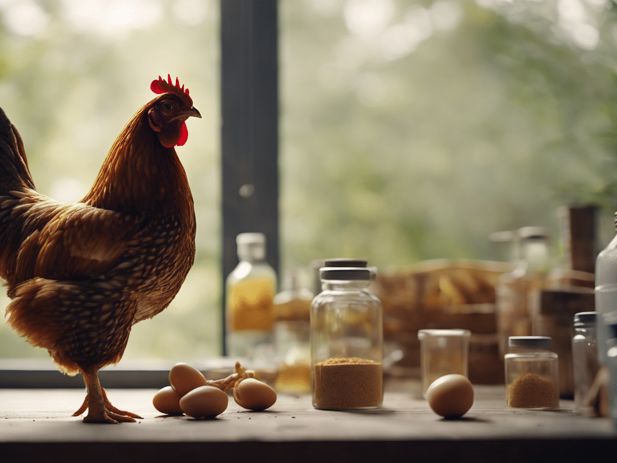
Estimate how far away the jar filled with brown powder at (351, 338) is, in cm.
101.5
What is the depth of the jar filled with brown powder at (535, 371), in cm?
94.9
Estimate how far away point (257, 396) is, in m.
0.921
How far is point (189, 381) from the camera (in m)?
0.903
